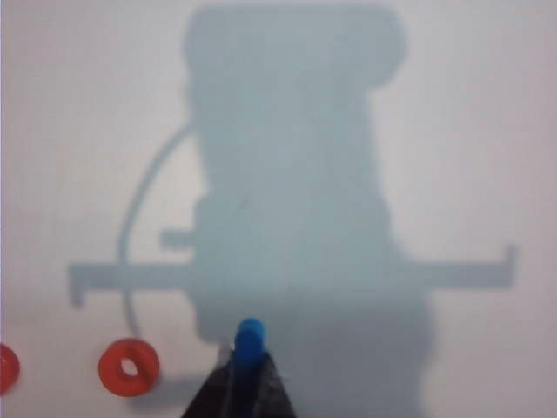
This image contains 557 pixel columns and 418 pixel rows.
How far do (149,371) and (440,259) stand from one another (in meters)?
0.139

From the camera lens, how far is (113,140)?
6.50 inches

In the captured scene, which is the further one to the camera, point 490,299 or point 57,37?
point 490,299

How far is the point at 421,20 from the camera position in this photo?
6.40 inches

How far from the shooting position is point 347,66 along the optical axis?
16.4cm

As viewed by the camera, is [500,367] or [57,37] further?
[500,367]

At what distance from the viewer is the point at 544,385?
0.609ft

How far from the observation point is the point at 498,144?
0.170 meters

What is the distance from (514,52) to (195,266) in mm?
162

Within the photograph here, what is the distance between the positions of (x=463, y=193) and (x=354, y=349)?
85 millimetres

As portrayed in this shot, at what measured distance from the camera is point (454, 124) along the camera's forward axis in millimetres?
169

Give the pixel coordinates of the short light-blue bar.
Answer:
[251,333]

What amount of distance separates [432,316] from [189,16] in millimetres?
165

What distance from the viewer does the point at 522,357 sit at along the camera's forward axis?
0.183 meters

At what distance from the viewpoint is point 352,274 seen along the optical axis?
17.6 centimetres

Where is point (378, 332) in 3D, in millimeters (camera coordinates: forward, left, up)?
(180, -43, -56)

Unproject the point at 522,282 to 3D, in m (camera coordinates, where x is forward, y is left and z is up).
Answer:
(0.179, -0.107, -0.034)
